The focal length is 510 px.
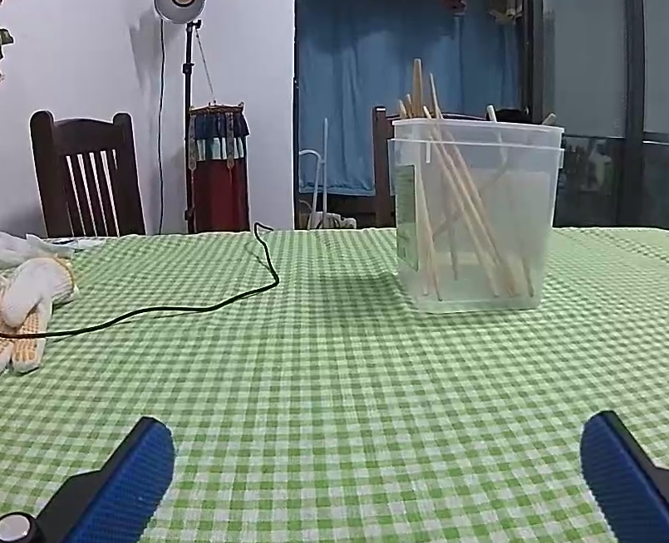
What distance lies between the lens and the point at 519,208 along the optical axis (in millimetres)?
442

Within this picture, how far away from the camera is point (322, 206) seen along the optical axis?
3271 mm

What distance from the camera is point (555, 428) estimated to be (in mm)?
271

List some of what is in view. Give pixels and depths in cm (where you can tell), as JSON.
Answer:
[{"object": "black cable", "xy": [130, 312]}, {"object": "clear plastic container", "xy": [476, 215]}, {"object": "green checked table", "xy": [364, 431], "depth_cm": 27.9}]

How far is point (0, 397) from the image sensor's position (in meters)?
0.298

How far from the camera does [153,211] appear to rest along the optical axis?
1849mm

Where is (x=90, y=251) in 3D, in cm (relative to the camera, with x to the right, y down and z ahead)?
(-36.9, -3.0, 70.8)

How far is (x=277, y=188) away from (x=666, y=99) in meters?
2.062

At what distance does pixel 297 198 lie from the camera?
2170mm

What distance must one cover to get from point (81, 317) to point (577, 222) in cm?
246.6

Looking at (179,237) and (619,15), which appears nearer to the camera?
(179,237)

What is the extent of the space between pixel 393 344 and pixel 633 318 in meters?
0.242

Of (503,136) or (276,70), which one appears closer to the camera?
(503,136)

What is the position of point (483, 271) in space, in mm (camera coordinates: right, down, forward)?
(137, -1, 458)

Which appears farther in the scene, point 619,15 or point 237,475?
point 619,15

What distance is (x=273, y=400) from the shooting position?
0.315 metres

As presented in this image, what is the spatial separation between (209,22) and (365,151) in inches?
66.78

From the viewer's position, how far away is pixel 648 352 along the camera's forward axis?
0.359 metres
